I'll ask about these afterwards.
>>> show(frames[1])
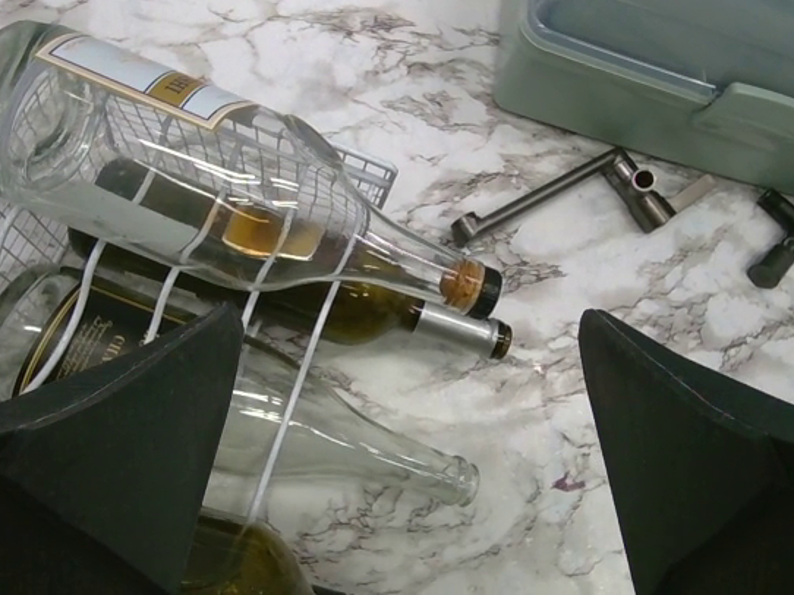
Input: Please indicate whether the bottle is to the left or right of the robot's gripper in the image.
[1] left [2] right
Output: 1
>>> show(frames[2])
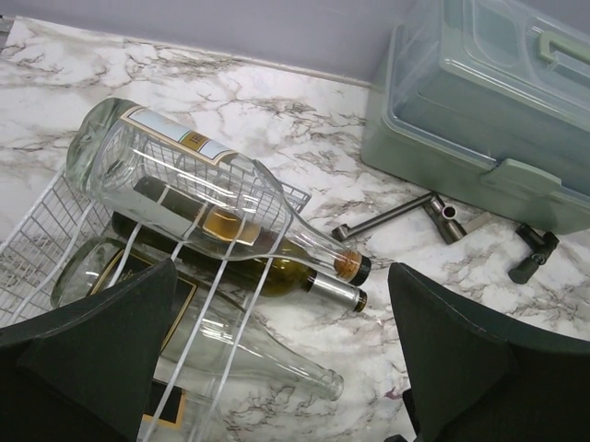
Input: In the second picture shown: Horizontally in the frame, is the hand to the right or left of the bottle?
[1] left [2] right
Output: 2
